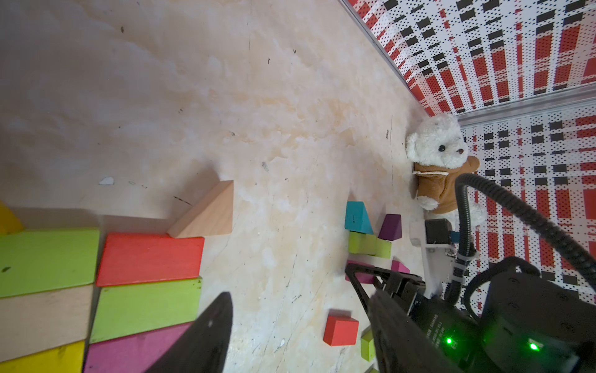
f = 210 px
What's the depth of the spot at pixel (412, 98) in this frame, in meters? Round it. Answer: I'd say 0.55 meters.
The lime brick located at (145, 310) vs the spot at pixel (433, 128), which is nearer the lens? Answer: The lime brick located at (145, 310) is in front.
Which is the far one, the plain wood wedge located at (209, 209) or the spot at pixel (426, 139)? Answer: The spot at pixel (426, 139) is the more distant one.
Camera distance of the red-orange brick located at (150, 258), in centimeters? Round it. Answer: 14 centimeters from the camera.
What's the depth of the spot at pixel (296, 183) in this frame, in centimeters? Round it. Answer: 26 centimeters, roughly.
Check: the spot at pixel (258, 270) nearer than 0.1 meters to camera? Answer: no
